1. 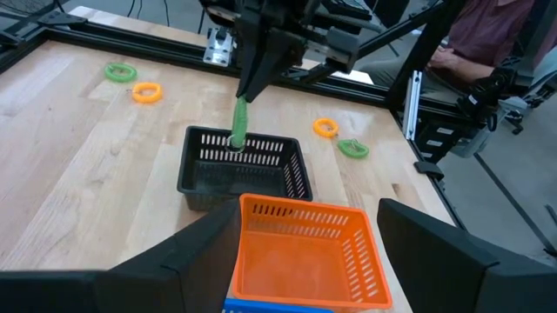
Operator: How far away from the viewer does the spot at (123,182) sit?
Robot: Approx. 348 millimetres.
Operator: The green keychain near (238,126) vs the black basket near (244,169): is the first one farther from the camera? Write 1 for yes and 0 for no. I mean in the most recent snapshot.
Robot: 0
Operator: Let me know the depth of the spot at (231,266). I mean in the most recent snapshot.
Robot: Approx. 93 millimetres.
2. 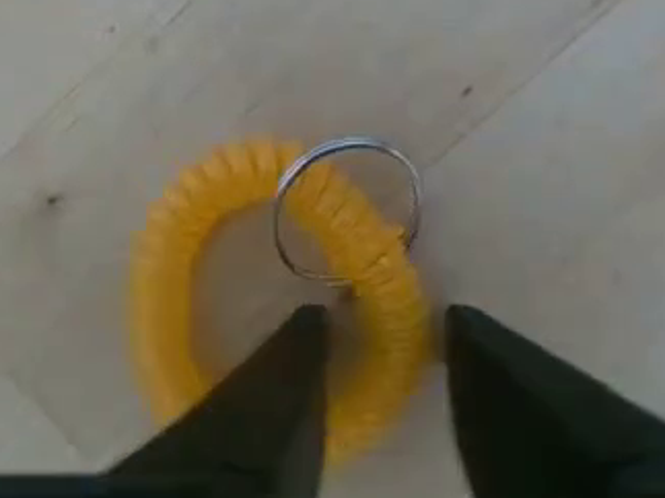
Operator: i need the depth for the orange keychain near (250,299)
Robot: Approx. 111 millimetres.
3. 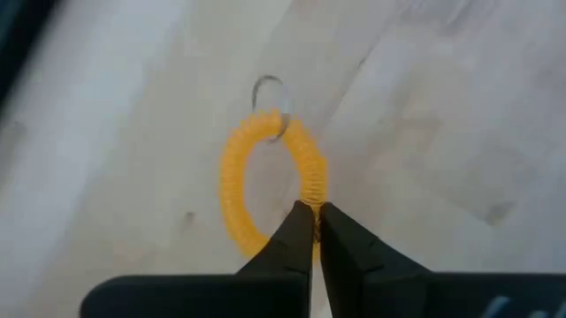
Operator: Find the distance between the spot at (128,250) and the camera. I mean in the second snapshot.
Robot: Approx. 120 millimetres.
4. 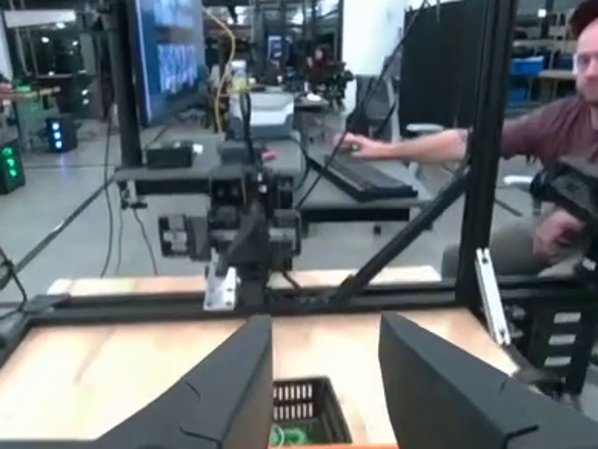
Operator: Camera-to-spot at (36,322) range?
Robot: Approx. 774 millimetres.
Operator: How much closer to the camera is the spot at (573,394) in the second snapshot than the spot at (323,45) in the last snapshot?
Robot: 4829 millimetres.
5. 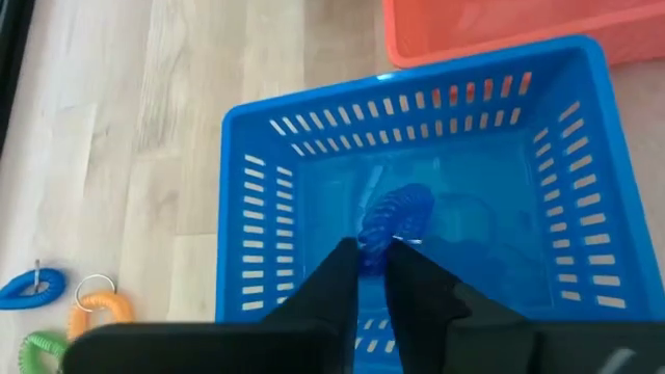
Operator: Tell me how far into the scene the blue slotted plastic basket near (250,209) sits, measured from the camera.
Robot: Approx. 163 millimetres.
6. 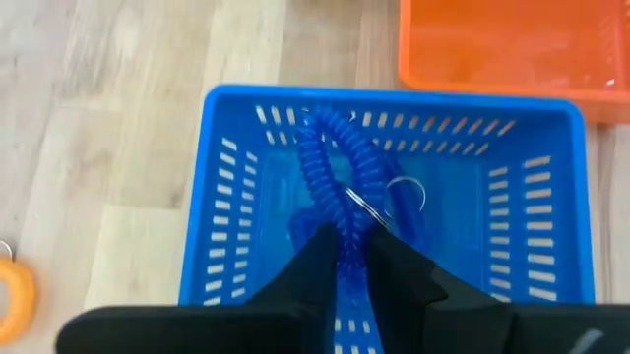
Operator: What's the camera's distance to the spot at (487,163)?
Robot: Approx. 174 millimetres.
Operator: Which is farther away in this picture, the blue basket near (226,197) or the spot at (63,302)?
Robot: The spot at (63,302).
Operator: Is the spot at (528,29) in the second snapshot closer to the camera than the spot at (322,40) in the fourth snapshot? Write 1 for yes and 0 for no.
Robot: 1
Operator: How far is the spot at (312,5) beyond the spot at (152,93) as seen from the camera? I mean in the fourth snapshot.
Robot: Approx. 3689 millimetres.
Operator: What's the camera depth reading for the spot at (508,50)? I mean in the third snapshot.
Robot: Approx. 141 millimetres.
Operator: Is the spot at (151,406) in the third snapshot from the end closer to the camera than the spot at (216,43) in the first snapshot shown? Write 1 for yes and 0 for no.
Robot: 1
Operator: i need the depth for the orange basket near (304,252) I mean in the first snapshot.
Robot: Approx. 343 millimetres.
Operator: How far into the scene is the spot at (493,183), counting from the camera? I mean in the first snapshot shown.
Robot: Approx. 2066 millimetres.
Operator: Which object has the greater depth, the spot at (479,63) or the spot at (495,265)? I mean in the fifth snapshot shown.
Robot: The spot at (495,265).
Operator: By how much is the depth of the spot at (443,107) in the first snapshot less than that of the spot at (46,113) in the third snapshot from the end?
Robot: 4742 millimetres.
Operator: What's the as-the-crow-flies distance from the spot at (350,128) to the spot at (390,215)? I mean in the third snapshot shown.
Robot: Approx. 51 millimetres.
